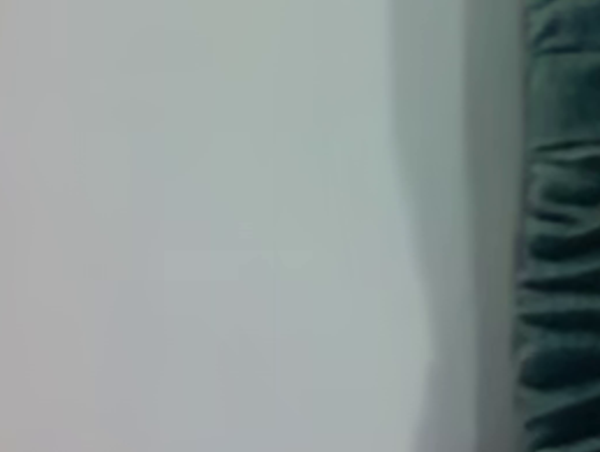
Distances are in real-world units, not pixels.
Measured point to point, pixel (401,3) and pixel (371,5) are 0.5 cm apart.
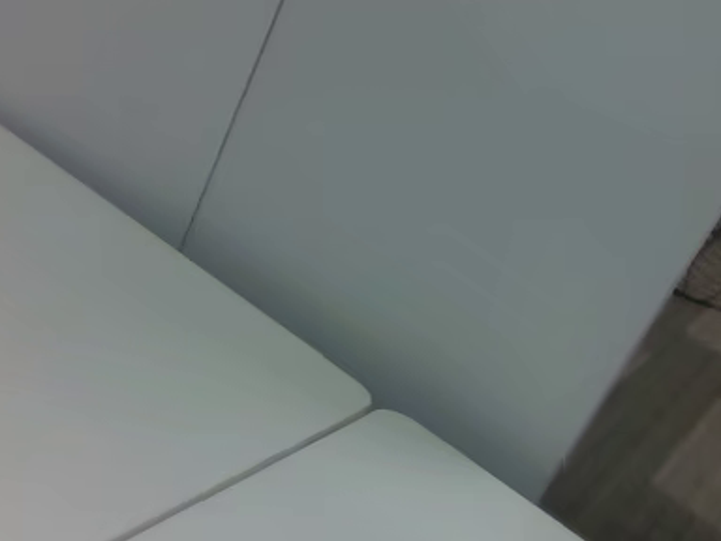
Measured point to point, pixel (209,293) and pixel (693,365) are 269.5 cm apart.
